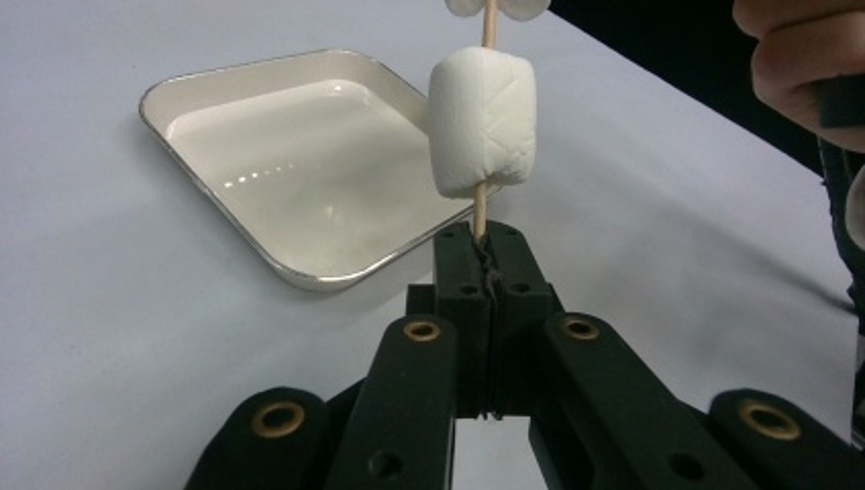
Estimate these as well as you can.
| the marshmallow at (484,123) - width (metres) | 0.026 |
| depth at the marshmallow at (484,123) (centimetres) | 9.9 |
